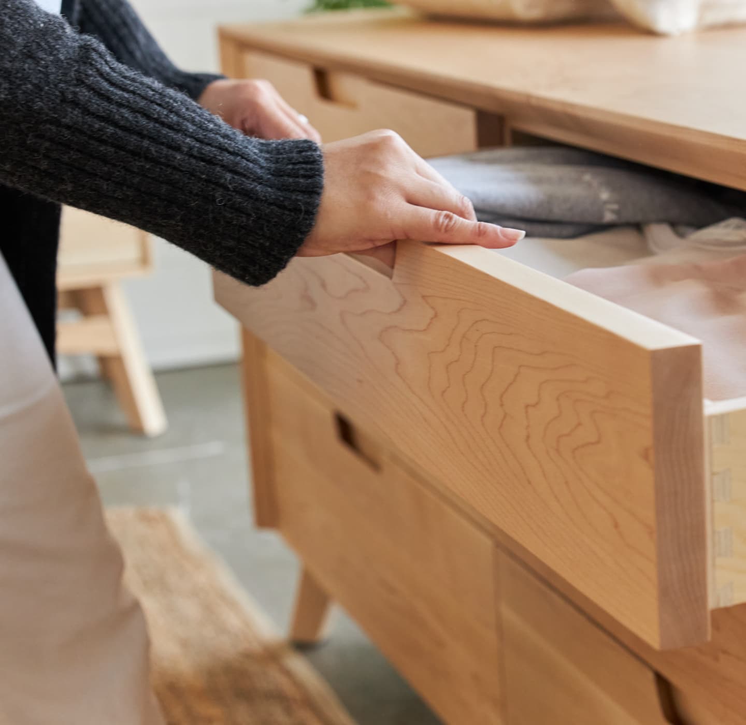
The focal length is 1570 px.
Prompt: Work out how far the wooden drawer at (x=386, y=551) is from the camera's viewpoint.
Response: 190.2 cm

